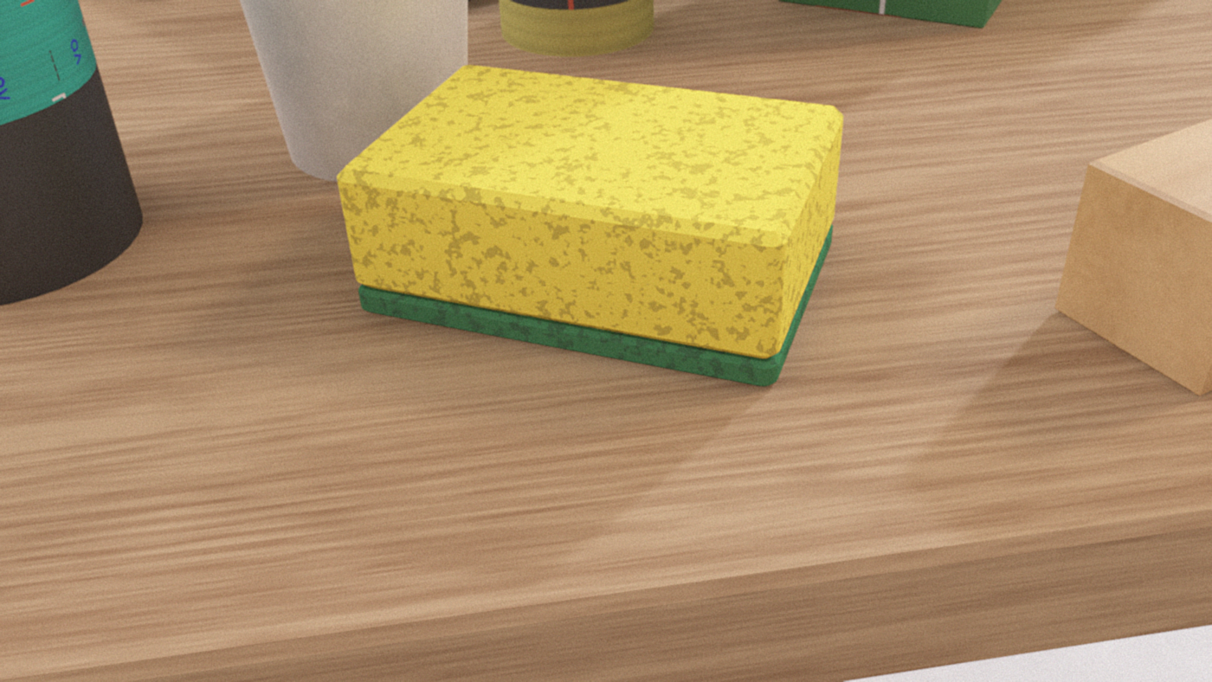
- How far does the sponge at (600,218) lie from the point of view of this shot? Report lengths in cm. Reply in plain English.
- Seen from the camera, the sponge at (600,218) lies at a depth of 21.1cm.
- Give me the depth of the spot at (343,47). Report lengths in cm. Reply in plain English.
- The estimated depth of the spot at (343,47) from the camera is 27.1cm.
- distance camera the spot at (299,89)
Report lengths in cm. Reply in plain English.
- The depth of the spot at (299,89) is 28.1cm.
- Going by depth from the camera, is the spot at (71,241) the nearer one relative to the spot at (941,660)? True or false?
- False.
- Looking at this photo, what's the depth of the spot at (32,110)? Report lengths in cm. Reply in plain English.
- The range from the camera to the spot at (32,110) is 23.9cm.
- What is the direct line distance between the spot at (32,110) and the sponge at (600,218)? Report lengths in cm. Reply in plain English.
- In the real scene, the spot at (32,110) and the sponge at (600,218) are separated by 12.4cm, point to point.
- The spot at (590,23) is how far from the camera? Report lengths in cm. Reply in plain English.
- The distance between the camera and the spot at (590,23) comes out to 35.5cm.
